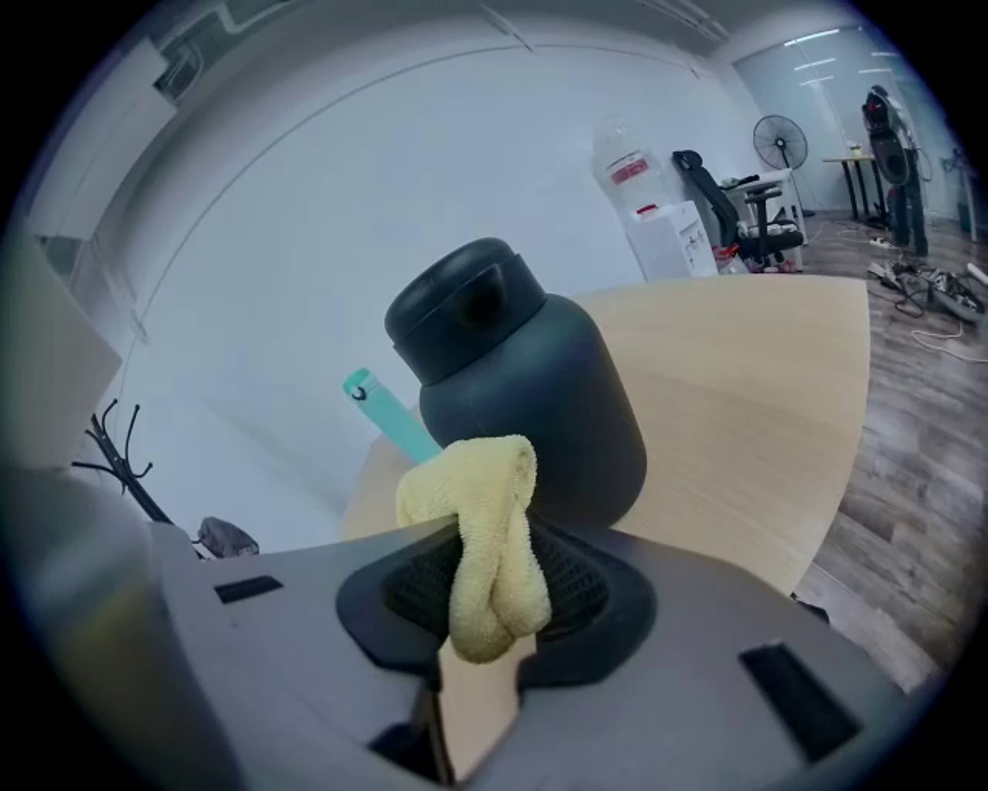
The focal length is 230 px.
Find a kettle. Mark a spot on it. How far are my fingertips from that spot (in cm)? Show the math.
Where the fingertips would meet: at (481, 509), depth: about 10.7 cm
Kettle: at (517, 388), depth: about 10.9 cm
Ahead = object depth - fingertip depth = 10.9 - 10.7 = 0.2 cm
Right of the fingertips: about 1.7 cm
Down from the fingertips: about -5.8 cm
Total distance = sqrt(ahead^2 + right^2 + down^2) = sqrt(0.2^2 + 1.7^2 + (-5.8)^2) = 6.0 cm
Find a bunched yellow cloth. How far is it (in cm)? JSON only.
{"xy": [476, 533], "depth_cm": 9.4}
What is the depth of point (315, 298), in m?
0.80
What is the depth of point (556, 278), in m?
1.03
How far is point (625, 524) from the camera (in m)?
0.16
